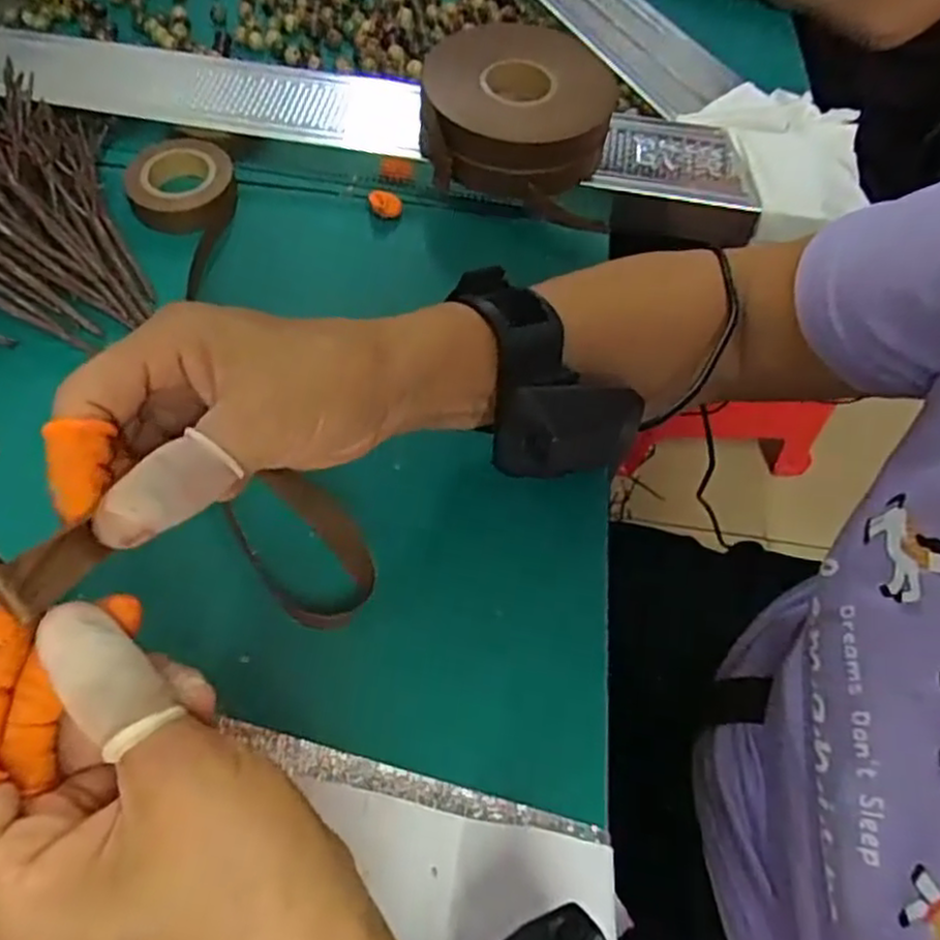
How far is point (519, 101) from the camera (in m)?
0.412
